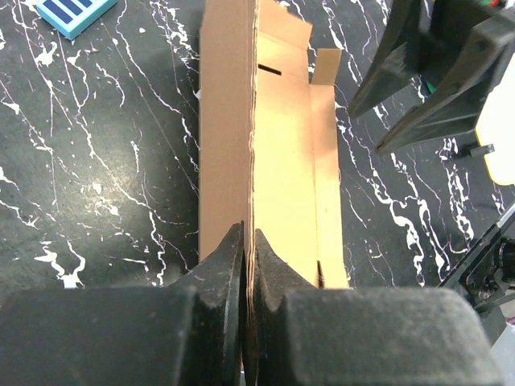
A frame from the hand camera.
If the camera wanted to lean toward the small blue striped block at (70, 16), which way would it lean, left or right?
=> Left.
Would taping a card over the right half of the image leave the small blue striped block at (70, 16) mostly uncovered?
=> Yes.
